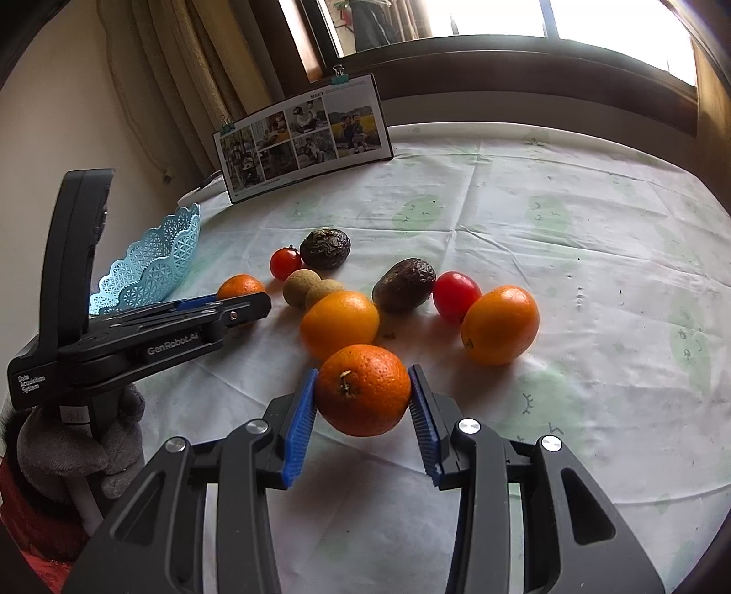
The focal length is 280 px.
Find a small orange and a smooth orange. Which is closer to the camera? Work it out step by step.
Small orange: pixel (364, 384), depth ~ 9.6 cm
Smooth orange: pixel (343, 318), depth ~ 14.1 cm
Comparison: 9.6 < 14.1
Answer: small orange
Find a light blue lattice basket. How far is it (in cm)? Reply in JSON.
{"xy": [156, 265], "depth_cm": 22.7}
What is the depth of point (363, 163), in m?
0.385
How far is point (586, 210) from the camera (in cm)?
19.1
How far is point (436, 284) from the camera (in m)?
0.154
